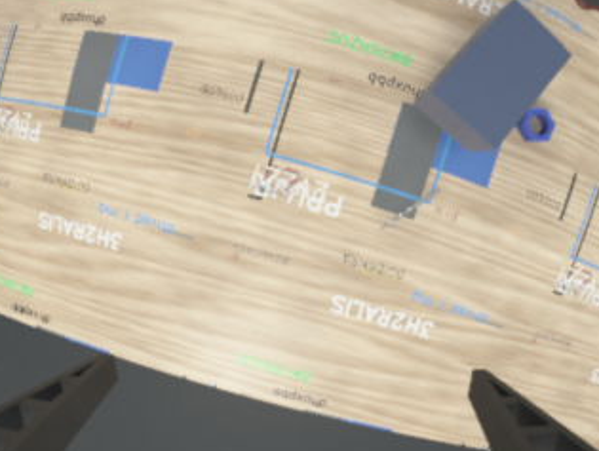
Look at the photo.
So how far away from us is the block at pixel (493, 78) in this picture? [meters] 0.249 m
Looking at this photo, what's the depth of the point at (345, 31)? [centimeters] 30.5 cm
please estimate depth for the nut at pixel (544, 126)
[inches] 11.7 in
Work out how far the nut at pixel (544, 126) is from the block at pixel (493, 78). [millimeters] 85 mm
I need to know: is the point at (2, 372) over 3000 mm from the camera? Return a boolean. false
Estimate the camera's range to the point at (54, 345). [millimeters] 1043 mm
